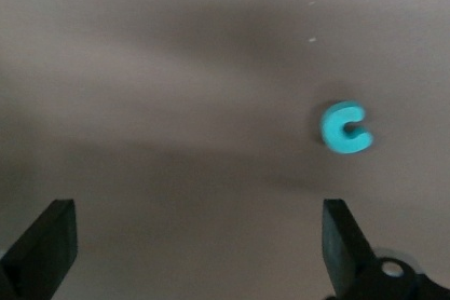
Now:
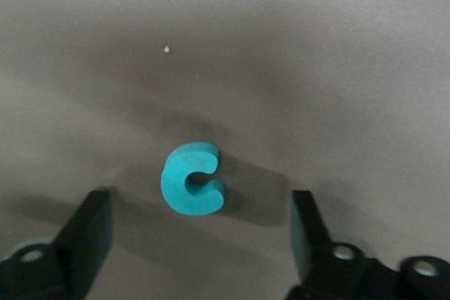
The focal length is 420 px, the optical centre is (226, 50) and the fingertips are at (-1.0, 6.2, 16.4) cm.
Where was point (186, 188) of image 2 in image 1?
[342, 134]
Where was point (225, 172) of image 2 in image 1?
[367, 119]
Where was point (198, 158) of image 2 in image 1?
[347, 112]
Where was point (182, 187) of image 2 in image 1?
[340, 133]
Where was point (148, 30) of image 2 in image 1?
[295, 27]
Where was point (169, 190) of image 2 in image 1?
[330, 136]
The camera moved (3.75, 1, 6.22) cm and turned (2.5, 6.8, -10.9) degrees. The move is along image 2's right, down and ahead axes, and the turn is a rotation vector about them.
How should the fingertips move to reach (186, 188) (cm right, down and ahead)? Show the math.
Same point in image 1: (342, 134)
Lens distortion: small
Corrected for the turn = (342, 134) rotated by (-2.5, -6.8, 10.9) degrees = (272, 167)
Disparity in x = 272 - 186 = 86 px
Pixels from centre = 272 - 226 = 46 px
Depth = (focal length * move right - pixels from centre * move ahead) / disparity = (420 * 3.75 - 46 * 6.22) / 86 = (1575 - 286.12) / 86 = 1288.88 / 86 = 15.0 cm
Right of the camera = (x - centre x) * depth / focal length = (186 - 226) * 15.0 / 420 = -1.4 cm
Down from the camera = (y - centre y) * depth / focal length = (188 - 50) * 15.0 / 420 = 4.9 cm
From the fingertips = (right, down, depth) - fingertips = (-1.4, 4.9, 15.0) - (-1.0, 6.2, 16.4) = (-0.4, -1.3, -1.4) cm
Is that point where the fingertips would close? maybe
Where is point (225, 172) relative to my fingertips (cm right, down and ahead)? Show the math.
Same point in image 1: (367, 119)
Lens distortion: small
Corrected for the turn = (367, 119) rotated by (-2.5, -6.8, 10.9) degrees = (298, 156)
Disparity in x = 298 - 225 = 73 px
Pixels from centre = 298 - 226 = 72 px
Depth = (focal length * move right - pixels from centre * move ahead) / disparity = (420 * 3.75 - 72 * 6.22) / 73 = (1575 - 447.84) / 73 = 1127.16 / 73 = 15.4 cm
Right of the camera = (x - centre x) * depth / focal length = (225 - 226) * 15.4 / 420 = 0.0 cm
Down from the camera = (y - centre y) * depth / focal length = (172 - 50) * 15.4 / 420 = 4.5 cm
From the fingertips = (right, down, depth) - fingertips = (0.0, 4.5, 15.4) - (-1.0, 6.2, 16.4) = (1.0, -1.7, -1.0) cm
Is that point where the fingertips would close? maybe
